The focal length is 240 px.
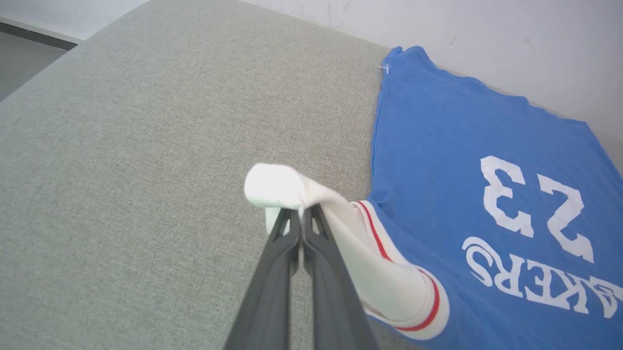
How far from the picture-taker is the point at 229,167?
0.673 ft

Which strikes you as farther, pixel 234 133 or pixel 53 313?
pixel 234 133

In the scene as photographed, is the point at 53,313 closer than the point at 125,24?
Yes

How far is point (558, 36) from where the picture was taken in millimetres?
411

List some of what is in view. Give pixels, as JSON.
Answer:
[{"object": "white sleeve", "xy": [341, 219]}]

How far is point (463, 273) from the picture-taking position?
181 millimetres

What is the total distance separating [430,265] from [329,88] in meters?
0.21

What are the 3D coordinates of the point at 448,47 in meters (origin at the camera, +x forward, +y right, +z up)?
(0.485, 0.288, 0.252)

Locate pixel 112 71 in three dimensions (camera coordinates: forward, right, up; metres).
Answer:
(0.252, -0.215, 0.106)

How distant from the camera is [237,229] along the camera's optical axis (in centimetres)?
18.1

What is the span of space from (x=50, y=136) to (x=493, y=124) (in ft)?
1.53

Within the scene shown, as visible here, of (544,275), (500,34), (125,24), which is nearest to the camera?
(544,275)

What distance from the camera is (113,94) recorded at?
0.766ft

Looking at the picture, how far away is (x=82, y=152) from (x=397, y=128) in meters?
0.29

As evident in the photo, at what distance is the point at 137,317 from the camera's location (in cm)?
14.5

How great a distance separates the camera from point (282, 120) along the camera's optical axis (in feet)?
0.79

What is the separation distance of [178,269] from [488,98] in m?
0.41

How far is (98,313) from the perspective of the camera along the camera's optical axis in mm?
142
